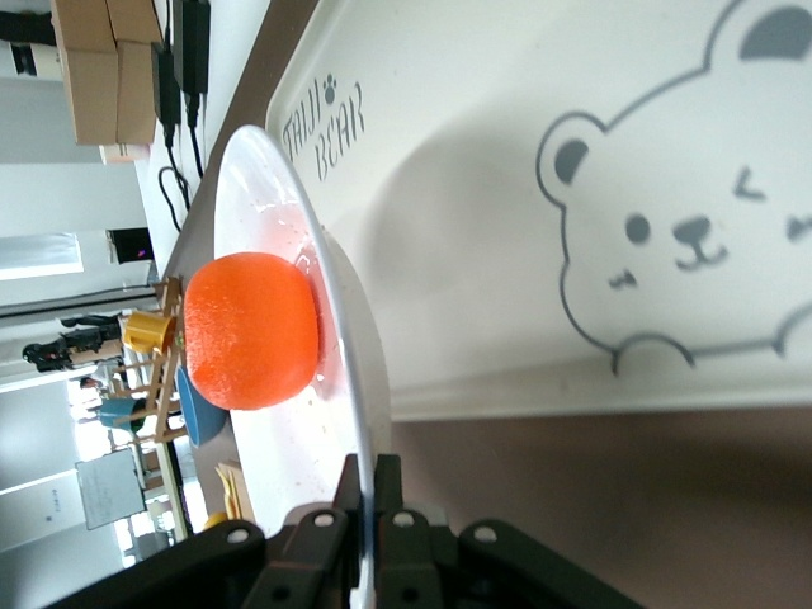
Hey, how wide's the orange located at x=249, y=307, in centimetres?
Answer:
It's about 5.6 centimetres across.
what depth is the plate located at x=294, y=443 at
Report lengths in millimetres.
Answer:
Close to 264 millimetres.
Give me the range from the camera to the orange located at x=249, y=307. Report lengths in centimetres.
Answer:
The orange located at x=249, y=307 sits about 20.5 centimetres away.
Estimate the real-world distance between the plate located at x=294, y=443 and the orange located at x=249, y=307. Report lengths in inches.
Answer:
Straight line: 3.7 inches.
